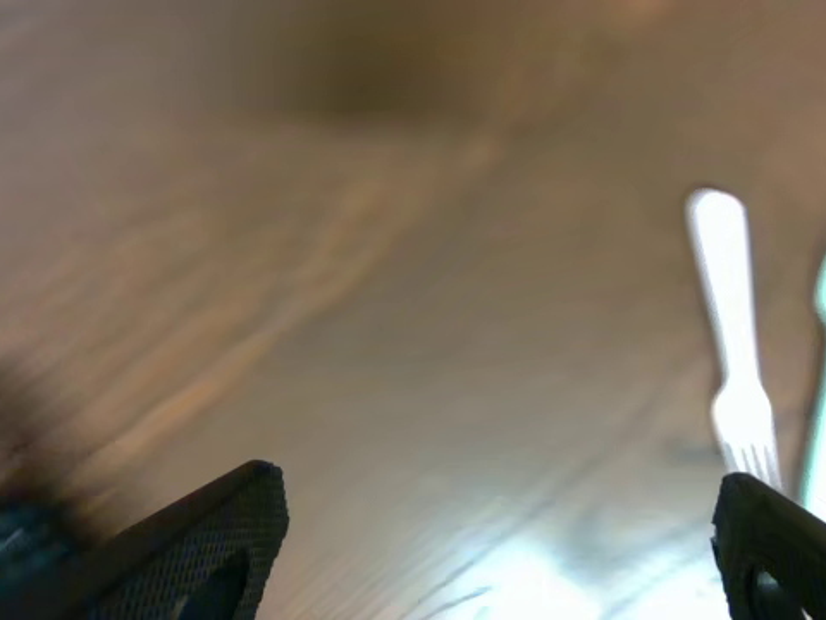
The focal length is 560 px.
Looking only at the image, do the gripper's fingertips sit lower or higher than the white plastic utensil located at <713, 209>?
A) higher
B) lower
B
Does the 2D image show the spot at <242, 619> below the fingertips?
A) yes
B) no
A
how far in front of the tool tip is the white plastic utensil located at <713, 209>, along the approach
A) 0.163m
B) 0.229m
B
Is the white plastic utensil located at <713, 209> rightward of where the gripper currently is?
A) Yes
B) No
A
